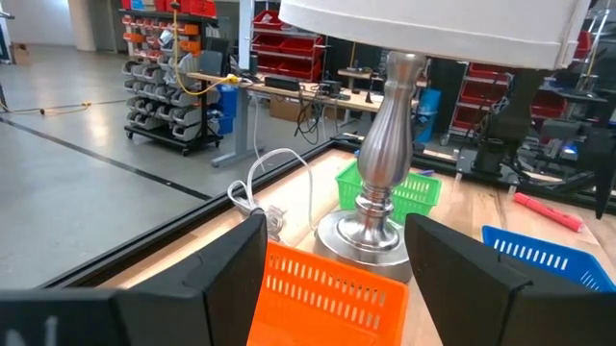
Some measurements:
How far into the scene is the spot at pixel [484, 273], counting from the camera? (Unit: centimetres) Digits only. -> 6.6
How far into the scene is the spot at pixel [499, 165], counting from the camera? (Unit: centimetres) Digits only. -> 67.8
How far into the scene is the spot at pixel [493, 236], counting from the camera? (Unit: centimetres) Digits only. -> 37.9
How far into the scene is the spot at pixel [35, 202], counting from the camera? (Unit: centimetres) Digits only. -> 175.8
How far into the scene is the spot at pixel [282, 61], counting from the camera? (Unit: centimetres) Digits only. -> 482.2
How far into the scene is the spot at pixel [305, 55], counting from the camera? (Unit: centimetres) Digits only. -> 470.4
